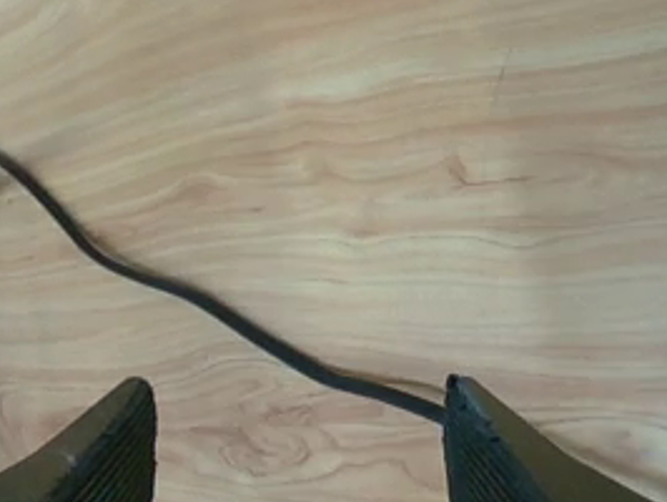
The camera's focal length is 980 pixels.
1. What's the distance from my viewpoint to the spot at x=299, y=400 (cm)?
It's about 31.5 centimetres away.
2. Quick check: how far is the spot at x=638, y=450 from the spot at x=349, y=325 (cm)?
I'd say 9.5 centimetres.
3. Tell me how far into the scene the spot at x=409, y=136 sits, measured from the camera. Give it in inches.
About 10.7 inches from the camera.
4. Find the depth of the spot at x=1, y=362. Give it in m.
Close to 0.456 metres.
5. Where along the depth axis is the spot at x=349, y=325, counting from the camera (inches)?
It's about 11.6 inches away.
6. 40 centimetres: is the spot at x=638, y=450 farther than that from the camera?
no
